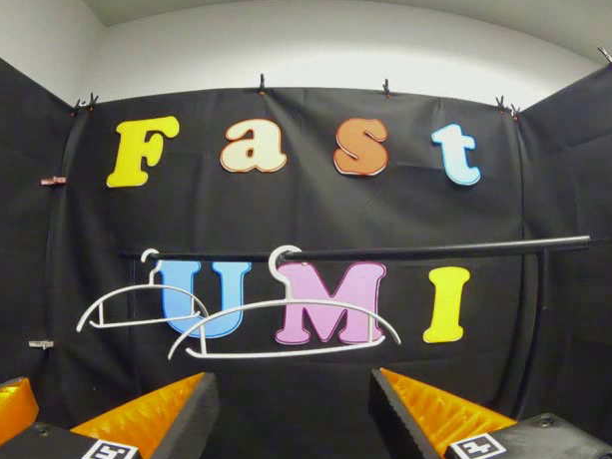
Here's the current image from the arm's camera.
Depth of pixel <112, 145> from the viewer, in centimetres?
106.0 cm
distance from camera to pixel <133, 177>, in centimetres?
103.8 cm
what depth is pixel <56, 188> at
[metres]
0.991 m
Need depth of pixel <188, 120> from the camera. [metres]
1.100 m
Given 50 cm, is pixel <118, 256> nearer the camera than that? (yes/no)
no
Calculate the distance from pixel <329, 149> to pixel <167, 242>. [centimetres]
68.2 cm
